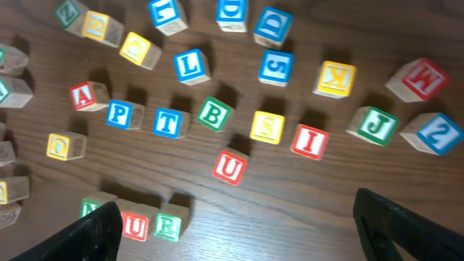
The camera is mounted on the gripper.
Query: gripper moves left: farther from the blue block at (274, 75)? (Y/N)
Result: Y
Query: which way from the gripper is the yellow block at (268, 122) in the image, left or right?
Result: Right
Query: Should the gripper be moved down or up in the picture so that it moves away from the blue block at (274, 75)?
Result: Down
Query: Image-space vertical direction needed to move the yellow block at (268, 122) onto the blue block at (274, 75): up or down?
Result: Up
